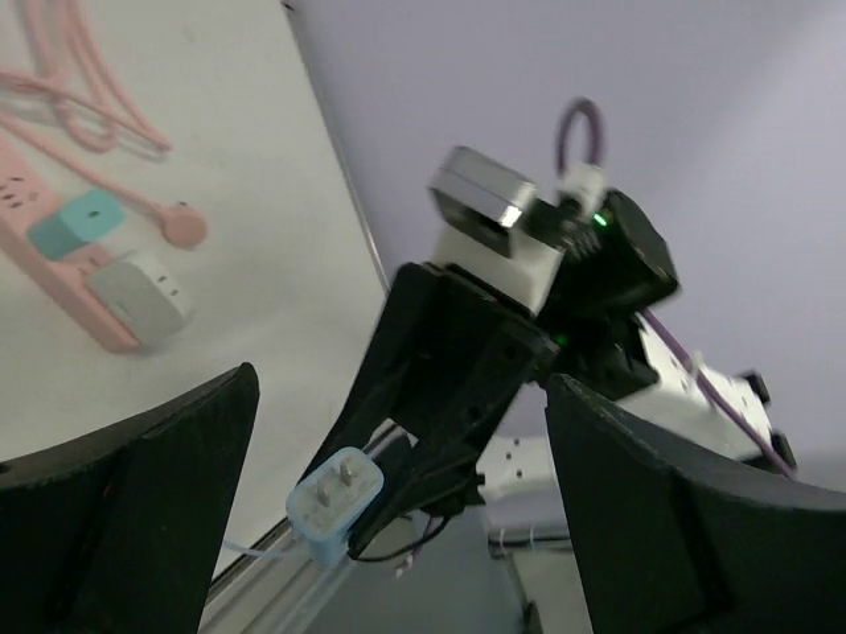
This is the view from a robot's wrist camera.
Query: Reading the photo right to left like a line of Arabic text, do you come to the teal plug after or before the photo's centre?
a: after
b: before
Result: a
Query: Want the pink power strip closer to the image centre? Push it from which side, right or left?
a: left
b: right
Result: a
